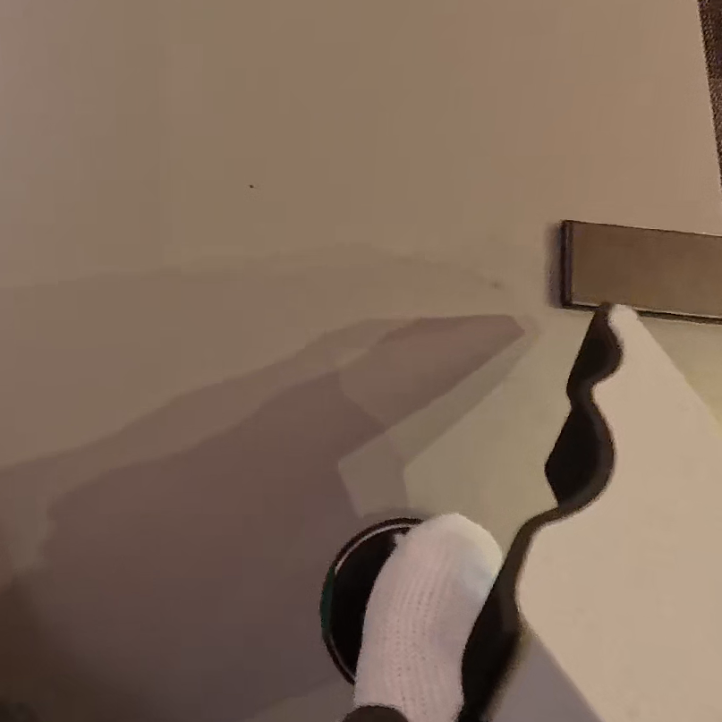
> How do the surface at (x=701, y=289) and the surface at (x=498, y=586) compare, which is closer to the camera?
the surface at (x=498, y=586)
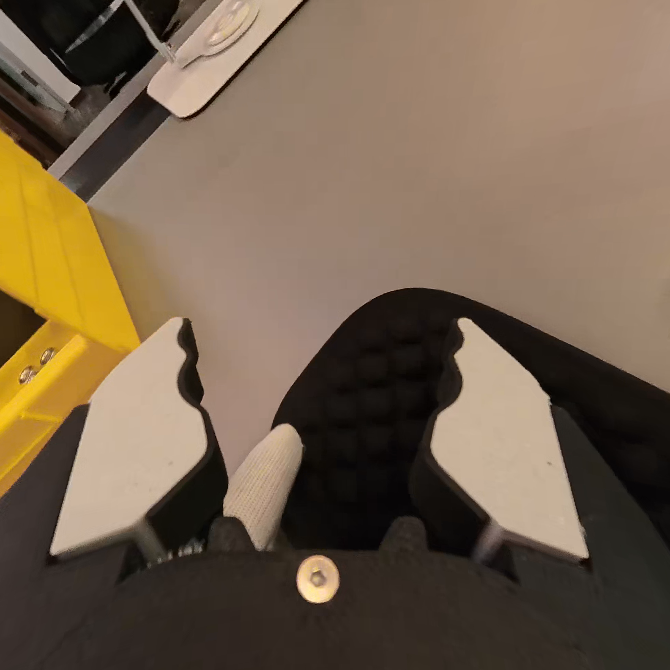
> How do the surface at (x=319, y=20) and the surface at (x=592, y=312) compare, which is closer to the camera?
the surface at (x=592, y=312)
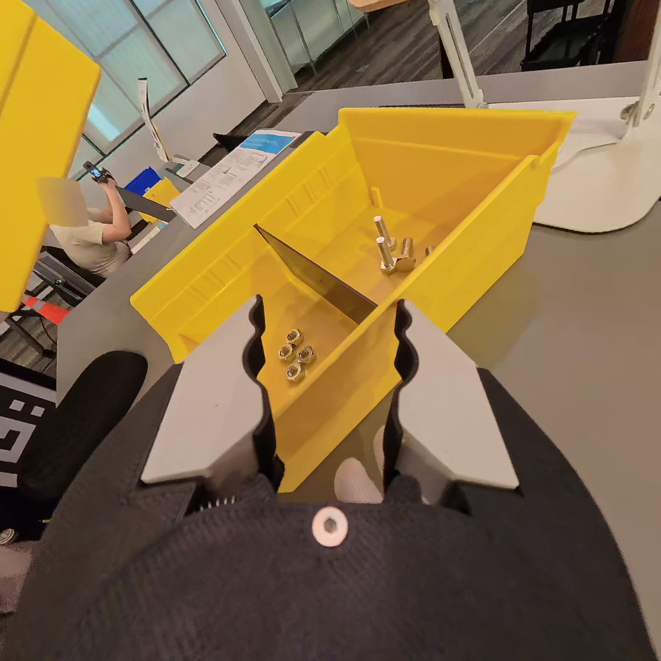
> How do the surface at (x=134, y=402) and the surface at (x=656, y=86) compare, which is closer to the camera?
the surface at (x=656, y=86)
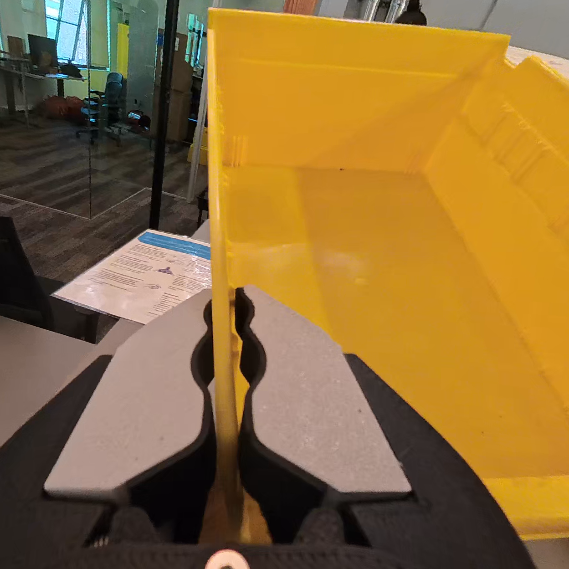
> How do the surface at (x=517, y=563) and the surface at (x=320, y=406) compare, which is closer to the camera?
the surface at (x=517, y=563)
